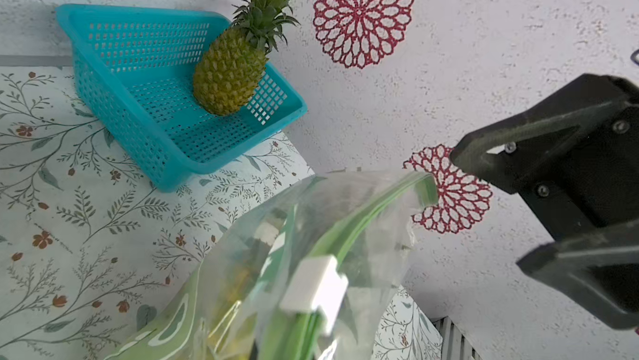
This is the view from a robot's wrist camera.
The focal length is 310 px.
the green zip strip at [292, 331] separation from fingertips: 1.5 in
